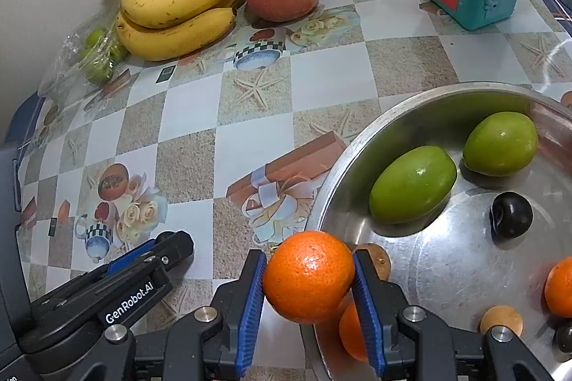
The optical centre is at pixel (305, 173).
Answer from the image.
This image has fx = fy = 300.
- how far is the bright orange round mandarin from the camera along each axis (x forward, y left, z up)? give three numbers in centimeters.
= (9.5, -0.1, -3.1)
